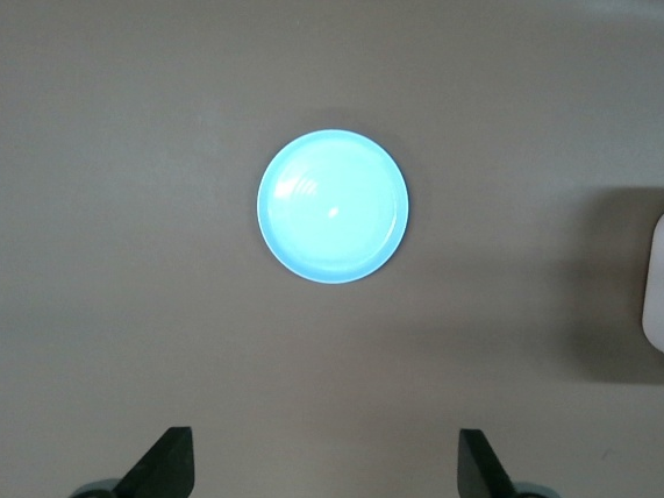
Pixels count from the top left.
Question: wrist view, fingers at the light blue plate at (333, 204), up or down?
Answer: up

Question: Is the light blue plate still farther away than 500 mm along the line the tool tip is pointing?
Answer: no

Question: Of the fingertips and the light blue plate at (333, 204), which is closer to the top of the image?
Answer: the light blue plate at (333, 204)

